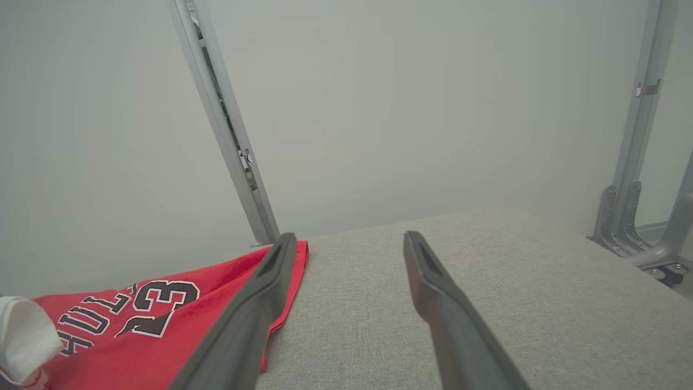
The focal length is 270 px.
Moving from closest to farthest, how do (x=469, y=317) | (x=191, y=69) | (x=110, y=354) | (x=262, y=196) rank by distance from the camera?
1. (x=469, y=317)
2. (x=110, y=354)
3. (x=191, y=69)
4. (x=262, y=196)

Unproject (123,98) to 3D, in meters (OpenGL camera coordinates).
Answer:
(-0.523, 0.277, -0.612)

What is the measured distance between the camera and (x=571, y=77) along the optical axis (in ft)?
1.955

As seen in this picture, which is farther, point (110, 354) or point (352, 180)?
point (352, 180)

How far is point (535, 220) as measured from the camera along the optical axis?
1.331 ft

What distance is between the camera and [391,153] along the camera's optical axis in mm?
680

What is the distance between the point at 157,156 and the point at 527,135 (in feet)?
3.053

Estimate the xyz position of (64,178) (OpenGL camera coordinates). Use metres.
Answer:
(-0.753, 0.102, -0.685)

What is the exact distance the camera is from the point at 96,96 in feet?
1.991

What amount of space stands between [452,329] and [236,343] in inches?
2.08

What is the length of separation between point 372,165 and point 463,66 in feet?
0.987

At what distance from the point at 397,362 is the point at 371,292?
0.091 meters

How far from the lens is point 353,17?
55.9 cm

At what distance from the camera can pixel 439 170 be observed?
2.287 feet

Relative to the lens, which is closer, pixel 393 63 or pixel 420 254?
pixel 420 254

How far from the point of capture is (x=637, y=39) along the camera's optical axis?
556 millimetres

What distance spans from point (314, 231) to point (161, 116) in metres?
0.473

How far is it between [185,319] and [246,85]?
1.732 feet

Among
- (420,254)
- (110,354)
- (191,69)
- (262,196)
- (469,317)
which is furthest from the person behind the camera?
(262,196)

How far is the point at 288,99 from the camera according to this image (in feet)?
2.060

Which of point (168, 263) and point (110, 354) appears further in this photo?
point (168, 263)

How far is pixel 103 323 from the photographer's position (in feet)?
0.994

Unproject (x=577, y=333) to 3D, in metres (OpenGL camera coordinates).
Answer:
(0.193, -0.097, -0.215)
